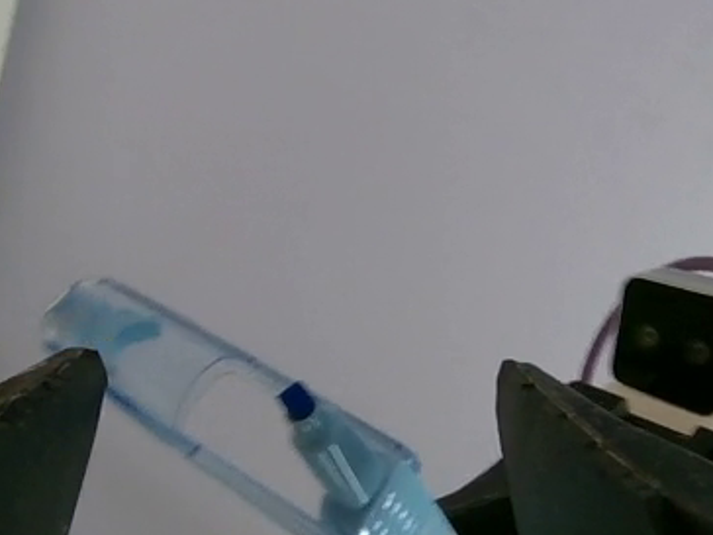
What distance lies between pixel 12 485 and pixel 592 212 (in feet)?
2.33

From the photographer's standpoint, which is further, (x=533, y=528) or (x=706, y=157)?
(x=706, y=157)

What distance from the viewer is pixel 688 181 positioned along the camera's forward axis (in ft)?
2.50

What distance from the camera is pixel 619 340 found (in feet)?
0.90

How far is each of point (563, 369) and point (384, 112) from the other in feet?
1.01

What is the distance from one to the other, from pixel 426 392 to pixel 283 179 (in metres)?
0.25

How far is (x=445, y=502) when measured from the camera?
0.19 m

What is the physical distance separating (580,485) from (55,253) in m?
0.68

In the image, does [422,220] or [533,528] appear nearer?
[533,528]

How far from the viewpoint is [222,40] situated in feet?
2.31

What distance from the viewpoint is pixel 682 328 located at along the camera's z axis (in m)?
0.26

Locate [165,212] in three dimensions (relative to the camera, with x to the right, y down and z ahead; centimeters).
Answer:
(-17.9, -5.1, 71.5)

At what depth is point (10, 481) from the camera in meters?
0.11

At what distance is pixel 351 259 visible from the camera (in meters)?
0.74

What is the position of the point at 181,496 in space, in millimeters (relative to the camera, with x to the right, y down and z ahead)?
(-173, 226, 745)

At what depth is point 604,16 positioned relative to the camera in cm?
73.7

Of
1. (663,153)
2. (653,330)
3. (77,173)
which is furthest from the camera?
(663,153)

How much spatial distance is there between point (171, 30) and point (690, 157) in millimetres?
508

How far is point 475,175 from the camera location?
0.74 meters

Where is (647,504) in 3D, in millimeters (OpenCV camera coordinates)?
(30, 25, 81)

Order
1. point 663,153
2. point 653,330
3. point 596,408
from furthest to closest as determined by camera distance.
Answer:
1. point 663,153
2. point 653,330
3. point 596,408

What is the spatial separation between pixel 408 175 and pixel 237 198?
16.2cm
